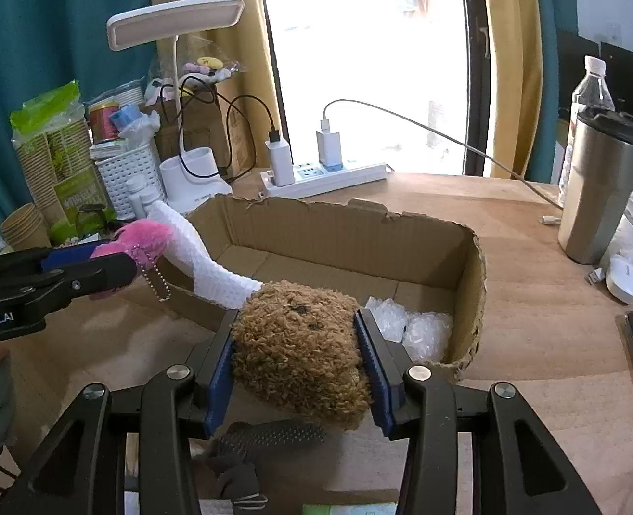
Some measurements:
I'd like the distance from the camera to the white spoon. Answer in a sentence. I don't see the white spoon anywhere in the frame.
At which pixel can you see the pink plush toy, and how far away, in cm? <142, 238>, 16.3 cm
the depth at the brown curly plush toy? Answer in a sentence. The distance between the lens and the brown curly plush toy is 9.3 cm.
